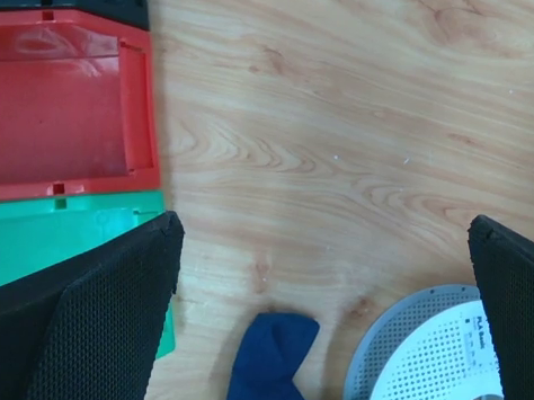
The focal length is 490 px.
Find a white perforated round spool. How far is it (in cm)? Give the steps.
Pixel: (414, 310)
Opposite edges: (343, 390), (452, 285)
Size in pixels = √((452 − 343)² + (390 − 285)²) = 151 px
Real size ≈ 13.0 cm
Distance from the camera = focal length × real size / size in pixels = 490 × 13.0 / 151 = 42.2 cm
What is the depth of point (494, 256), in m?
0.13
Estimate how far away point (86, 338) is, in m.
0.09
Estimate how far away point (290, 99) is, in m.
0.42
